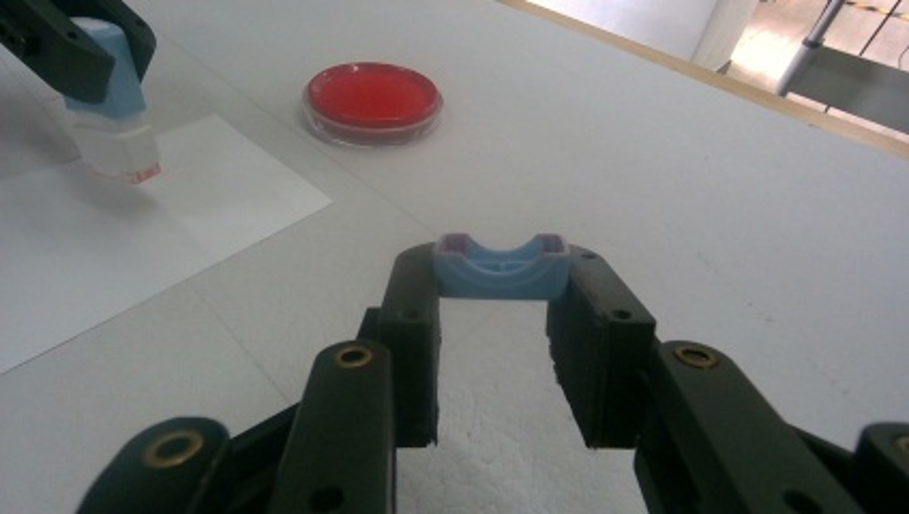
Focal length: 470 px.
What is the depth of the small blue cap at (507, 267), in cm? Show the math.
Physical span ≈ 2.3 cm
Opposite edges: (434, 267), (569, 267)
Apparent span = 569 - 434 = 135 px
Distance = focal length * physical span / apparent span = 470 * 2.3 / 135 = 8.0 cm
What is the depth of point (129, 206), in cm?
20.0
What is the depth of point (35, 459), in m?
0.127
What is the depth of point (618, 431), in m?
0.069
